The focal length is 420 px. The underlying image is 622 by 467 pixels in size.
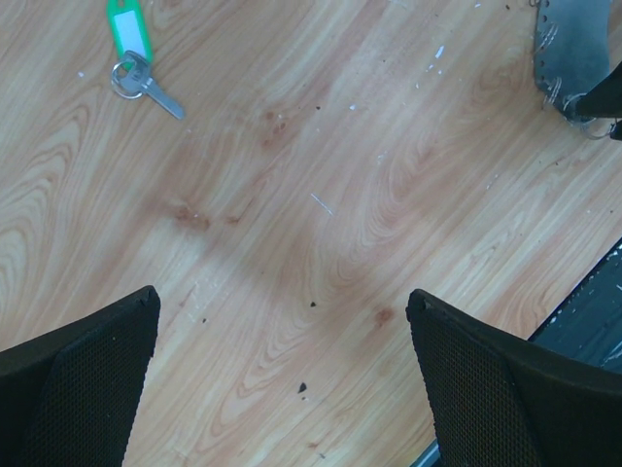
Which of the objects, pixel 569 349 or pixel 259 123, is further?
pixel 569 349

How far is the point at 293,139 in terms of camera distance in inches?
11.67

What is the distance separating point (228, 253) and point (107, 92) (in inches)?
5.41

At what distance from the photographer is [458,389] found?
4.21 inches

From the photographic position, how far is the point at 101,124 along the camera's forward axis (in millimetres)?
276

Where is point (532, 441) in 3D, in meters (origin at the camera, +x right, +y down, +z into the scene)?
(0.039, 0.037, 0.076)

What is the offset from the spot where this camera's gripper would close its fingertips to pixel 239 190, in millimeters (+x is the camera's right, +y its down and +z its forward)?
(-41, -51, 151)

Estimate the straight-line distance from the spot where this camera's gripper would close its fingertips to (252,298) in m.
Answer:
0.177

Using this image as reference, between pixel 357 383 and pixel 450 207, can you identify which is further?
pixel 357 383

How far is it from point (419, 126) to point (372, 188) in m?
0.054

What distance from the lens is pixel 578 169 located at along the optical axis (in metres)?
0.331

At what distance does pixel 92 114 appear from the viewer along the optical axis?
27.4 centimetres

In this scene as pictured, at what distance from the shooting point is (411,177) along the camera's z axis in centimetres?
31.5

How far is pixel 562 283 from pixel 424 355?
27.7cm

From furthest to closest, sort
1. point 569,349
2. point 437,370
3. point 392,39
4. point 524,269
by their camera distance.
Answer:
point 569,349 → point 524,269 → point 392,39 → point 437,370

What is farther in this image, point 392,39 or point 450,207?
point 450,207

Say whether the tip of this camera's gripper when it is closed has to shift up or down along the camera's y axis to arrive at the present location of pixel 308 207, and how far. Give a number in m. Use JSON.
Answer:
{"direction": "up", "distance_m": 0.039}

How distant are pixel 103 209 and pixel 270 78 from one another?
149 mm

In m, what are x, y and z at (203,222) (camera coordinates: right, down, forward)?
(-0.078, -0.008, 0.301)

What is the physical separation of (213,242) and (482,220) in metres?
0.205

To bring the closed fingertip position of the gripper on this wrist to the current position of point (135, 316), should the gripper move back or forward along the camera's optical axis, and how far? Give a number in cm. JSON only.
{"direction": "back", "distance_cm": 2.7}

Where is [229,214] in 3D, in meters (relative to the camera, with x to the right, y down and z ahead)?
(-0.059, -0.014, 0.303)

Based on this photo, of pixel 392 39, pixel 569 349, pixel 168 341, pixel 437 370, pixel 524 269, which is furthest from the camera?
pixel 569 349

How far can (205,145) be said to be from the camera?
289 millimetres

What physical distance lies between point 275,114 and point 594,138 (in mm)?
236

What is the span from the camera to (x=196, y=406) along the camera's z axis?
0.336m

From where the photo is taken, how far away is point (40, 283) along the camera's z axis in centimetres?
29.5
